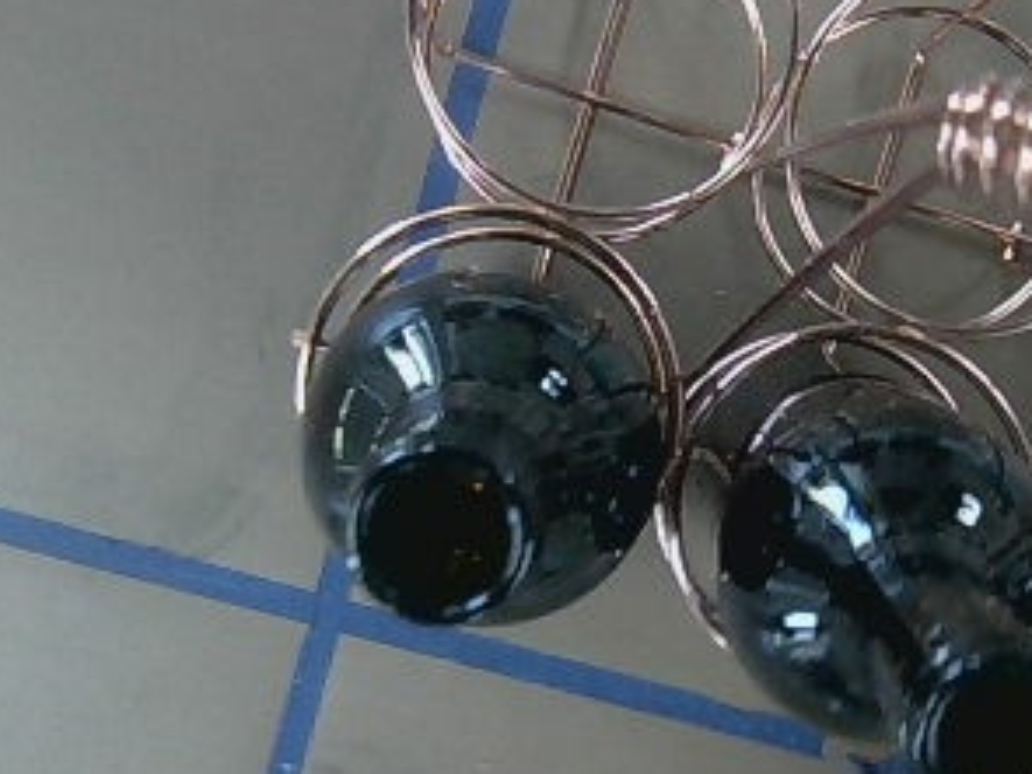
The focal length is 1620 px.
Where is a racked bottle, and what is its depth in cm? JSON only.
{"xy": [872, 513], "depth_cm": 31.3}
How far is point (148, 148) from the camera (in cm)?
45.8
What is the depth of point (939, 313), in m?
0.48
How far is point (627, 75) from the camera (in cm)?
46.6
